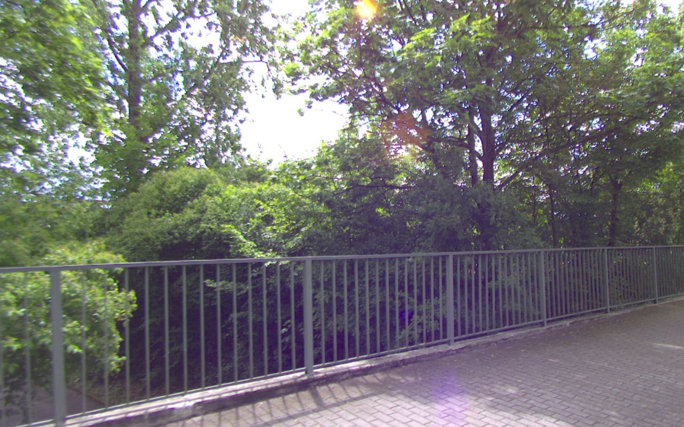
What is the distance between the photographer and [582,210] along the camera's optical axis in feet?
30.1

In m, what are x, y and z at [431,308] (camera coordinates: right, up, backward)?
(1.74, -1.77, -9.33)

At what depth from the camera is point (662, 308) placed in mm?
8376

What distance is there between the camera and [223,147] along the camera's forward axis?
19717mm

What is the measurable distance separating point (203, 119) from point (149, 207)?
7.50 meters

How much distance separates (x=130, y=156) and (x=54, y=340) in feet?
23.3

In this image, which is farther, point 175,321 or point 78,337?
point 78,337

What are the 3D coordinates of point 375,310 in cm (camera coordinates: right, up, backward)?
(58, -162, -841)

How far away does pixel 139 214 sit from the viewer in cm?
1258

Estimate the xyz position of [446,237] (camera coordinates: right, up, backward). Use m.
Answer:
(1.91, -0.42, -8.83)

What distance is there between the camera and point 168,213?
12852 millimetres

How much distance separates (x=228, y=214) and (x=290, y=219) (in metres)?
1.37

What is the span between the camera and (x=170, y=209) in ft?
44.0

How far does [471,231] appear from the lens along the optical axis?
787cm

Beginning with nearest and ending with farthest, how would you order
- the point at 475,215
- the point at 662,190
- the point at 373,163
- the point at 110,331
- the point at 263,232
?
the point at 475,215
the point at 373,163
the point at 263,232
the point at 662,190
the point at 110,331

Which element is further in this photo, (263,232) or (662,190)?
(662,190)

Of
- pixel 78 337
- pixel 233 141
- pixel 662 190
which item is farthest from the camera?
pixel 233 141

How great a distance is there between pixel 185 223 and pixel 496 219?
737 cm

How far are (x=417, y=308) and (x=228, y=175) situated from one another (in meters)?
7.99

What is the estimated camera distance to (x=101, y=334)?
15423mm

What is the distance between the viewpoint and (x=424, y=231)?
30.6 ft

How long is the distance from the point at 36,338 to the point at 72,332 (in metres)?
2.70

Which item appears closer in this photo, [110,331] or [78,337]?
[110,331]
